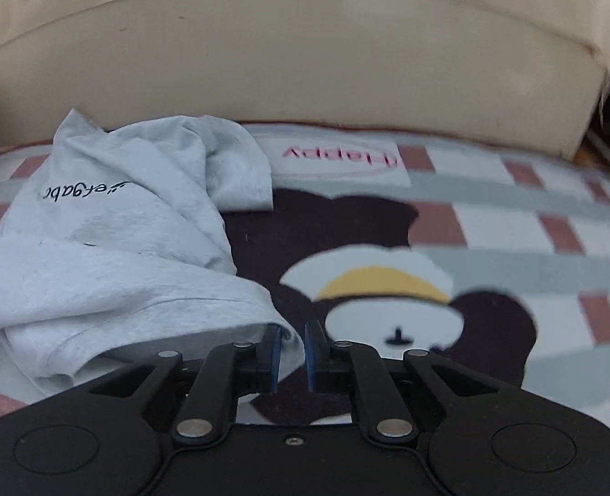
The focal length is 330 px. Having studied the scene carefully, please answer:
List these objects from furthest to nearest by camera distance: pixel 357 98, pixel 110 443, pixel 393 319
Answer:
pixel 357 98
pixel 393 319
pixel 110 443

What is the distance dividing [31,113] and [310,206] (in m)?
0.509

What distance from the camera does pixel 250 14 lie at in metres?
0.345

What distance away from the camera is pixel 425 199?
35.8 cm

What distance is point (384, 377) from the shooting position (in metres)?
0.074

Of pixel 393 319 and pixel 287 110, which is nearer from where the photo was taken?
pixel 393 319

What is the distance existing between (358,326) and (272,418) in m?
0.097

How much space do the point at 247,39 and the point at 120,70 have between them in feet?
0.623

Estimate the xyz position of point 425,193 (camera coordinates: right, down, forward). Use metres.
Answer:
(0.141, -0.063, 0.366)

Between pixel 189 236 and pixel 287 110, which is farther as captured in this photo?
pixel 287 110

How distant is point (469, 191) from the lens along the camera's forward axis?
37.6 centimetres

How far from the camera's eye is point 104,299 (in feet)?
0.510

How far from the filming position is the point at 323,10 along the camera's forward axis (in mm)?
349

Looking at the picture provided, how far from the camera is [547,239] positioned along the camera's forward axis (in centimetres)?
32.8

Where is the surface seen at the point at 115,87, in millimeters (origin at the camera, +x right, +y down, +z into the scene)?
(-278, -238, 392)

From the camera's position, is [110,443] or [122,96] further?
[122,96]

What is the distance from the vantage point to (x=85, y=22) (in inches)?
12.09

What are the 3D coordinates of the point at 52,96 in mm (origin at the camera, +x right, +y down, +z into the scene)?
(-404, -244, 378)

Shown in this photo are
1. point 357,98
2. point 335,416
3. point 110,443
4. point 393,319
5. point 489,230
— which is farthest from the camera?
point 357,98

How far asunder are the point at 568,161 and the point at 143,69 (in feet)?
2.386

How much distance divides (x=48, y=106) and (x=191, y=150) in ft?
1.040

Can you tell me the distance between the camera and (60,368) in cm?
14.7

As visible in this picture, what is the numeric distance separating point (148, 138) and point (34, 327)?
0.284 metres
